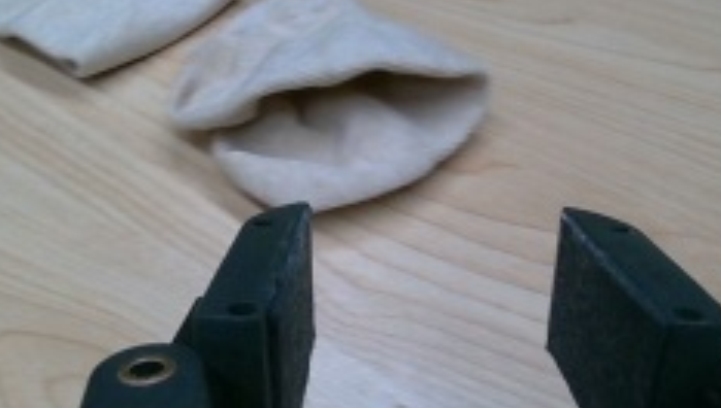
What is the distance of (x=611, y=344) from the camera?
0.084 metres

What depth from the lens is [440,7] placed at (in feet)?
0.908

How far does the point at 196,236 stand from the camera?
187mm

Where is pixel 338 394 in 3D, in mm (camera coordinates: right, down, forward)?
(-5, 44, 152)

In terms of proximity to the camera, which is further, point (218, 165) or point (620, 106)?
point (620, 106)

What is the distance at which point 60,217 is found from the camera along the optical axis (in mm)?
193

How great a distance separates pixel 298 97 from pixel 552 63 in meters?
0.100

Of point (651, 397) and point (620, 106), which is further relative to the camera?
point (620, 106)

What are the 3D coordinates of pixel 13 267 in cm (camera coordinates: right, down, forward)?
(-9.2, 1.7, 18.0)

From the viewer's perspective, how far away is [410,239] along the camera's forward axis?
0.610 ft

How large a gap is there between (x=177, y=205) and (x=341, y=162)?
0.049 meters

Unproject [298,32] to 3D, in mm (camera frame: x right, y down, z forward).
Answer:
(-20, -57, 228)

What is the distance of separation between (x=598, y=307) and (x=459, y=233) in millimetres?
100

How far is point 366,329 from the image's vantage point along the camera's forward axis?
0.165 m

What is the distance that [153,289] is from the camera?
17.4cm

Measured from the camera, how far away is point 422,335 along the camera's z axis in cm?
16.3

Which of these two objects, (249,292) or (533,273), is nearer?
(249,292)

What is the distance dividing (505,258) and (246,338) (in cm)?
12.0

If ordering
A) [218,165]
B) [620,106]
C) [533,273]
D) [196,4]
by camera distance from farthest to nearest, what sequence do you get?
[196,4] > [620,106] > [218,165] > [533,273]

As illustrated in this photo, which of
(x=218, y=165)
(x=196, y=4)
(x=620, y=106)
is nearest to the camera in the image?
(x=218, y=165)

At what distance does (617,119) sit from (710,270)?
0.067 metres

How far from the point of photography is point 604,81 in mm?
240

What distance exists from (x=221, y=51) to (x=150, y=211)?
0.226ft
